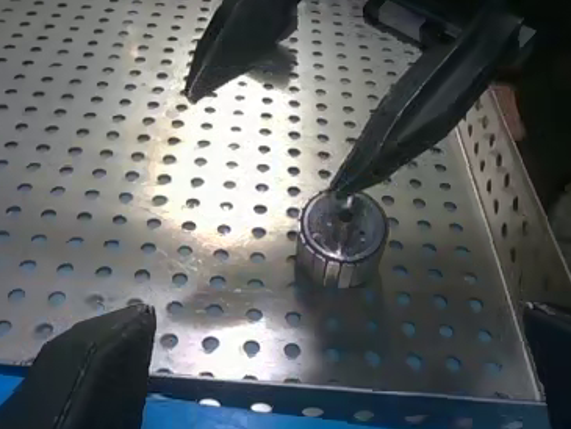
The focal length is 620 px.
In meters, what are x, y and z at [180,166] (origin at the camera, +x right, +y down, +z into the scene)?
(-0.052, -0.023, 0.304)

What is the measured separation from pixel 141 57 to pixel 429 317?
0.238 meters

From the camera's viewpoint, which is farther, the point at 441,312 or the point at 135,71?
the point at 135,71

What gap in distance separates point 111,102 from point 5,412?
29.1 centimetres

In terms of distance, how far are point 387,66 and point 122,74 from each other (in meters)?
0.164

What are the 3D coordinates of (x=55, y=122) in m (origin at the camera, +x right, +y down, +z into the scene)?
(-0.120, -0.047, 0.320)

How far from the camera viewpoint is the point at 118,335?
0.281 ft

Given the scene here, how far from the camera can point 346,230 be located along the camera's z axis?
0.262 metres

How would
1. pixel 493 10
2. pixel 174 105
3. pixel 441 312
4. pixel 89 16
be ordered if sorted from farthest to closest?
1. pixel 89 16
2. pixel 174 105
3. pixel 441 312
4. pixel 493 10

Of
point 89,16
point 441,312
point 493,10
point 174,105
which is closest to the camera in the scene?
point 493,10

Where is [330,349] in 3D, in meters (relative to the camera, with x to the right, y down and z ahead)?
(0.017, 0.052, 0.230)

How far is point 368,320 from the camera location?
24.3 cm

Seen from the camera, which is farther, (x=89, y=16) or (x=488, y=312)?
(x=89, y=16)

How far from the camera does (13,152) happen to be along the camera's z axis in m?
0.298

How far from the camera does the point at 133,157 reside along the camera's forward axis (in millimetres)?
307

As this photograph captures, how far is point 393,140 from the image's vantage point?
0.657 feet

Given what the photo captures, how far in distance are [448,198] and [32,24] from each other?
282 millimetres

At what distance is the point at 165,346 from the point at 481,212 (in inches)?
6.64

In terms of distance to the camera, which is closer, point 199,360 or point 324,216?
point 199,360

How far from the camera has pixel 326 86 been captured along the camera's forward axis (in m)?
0.376

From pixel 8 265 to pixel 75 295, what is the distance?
0.033m

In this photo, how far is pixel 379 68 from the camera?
0.397 meters

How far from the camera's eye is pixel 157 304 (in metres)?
0.238
